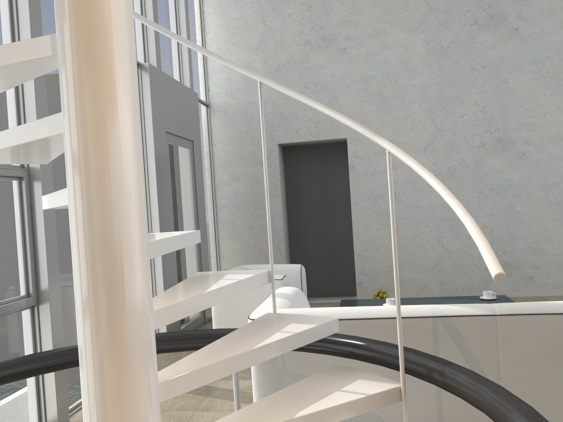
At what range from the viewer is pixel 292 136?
6.35 m

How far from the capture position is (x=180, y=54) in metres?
5.62

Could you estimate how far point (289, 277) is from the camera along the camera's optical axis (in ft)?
15.5

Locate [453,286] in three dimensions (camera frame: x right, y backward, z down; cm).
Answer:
(213, -604, 94)

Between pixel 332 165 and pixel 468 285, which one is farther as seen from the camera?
pixel 332 165

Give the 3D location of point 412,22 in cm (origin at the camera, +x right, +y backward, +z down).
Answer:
(163, -605, -234)

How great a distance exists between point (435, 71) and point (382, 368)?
14.9 ft

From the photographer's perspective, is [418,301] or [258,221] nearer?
[418,301]

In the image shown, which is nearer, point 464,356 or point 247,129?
point 464,356

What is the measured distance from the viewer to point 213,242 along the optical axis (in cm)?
644

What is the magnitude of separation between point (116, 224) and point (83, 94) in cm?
34

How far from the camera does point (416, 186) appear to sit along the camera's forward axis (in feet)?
20.0

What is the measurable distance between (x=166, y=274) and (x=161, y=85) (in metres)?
1.85

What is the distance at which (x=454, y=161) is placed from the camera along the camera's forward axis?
600cm

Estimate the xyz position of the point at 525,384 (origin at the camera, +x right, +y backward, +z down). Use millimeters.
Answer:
(1208, -2411, 858)

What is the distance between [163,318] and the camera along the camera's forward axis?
1509mm

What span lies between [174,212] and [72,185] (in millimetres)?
3804

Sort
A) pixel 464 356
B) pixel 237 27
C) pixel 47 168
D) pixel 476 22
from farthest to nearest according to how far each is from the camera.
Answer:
pixel 237 27
pixel 476 22
pixel 47 168
pixel 464 356

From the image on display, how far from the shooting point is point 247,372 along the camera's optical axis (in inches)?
151

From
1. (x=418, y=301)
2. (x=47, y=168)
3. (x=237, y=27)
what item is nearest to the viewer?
(x=47, y=168)

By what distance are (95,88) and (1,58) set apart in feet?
1.27

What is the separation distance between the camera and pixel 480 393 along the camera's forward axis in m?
1.49

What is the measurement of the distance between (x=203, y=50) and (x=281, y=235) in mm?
4275
